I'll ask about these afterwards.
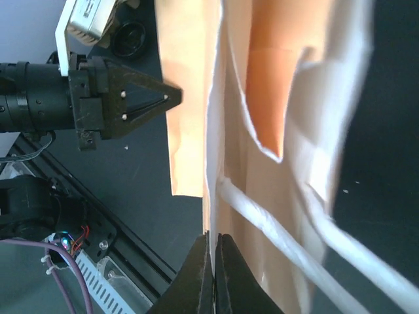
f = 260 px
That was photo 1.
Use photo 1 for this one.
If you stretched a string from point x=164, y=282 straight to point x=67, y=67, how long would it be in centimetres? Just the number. 32.2
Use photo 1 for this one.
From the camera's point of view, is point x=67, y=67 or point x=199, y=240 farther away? point x=67, y=67
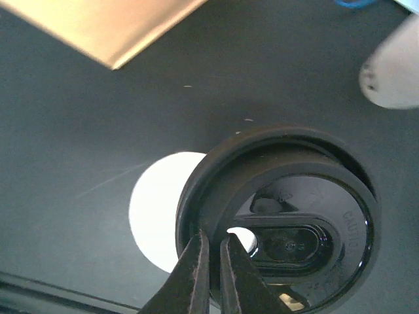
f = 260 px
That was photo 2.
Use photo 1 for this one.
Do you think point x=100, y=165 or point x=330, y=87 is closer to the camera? point x=330, y=87
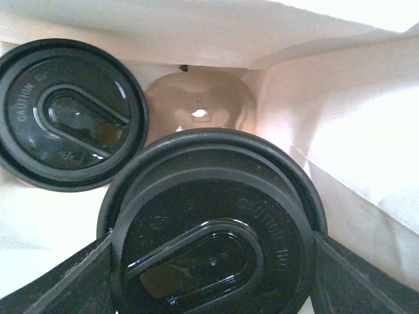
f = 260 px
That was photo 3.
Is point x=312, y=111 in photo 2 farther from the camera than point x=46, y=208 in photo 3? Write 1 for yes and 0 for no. 1
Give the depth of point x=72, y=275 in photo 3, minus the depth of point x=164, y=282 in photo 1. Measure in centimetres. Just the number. -32.4
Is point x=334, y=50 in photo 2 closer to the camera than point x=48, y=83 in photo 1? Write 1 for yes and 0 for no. 0
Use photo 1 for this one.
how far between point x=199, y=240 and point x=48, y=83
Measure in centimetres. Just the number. 19.5
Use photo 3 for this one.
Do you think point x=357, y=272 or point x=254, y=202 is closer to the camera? point x=357, y=272
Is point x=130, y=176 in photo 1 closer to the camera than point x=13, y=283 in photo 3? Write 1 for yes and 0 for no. 0
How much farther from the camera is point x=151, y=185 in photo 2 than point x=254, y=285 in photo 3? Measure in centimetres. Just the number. 10.0
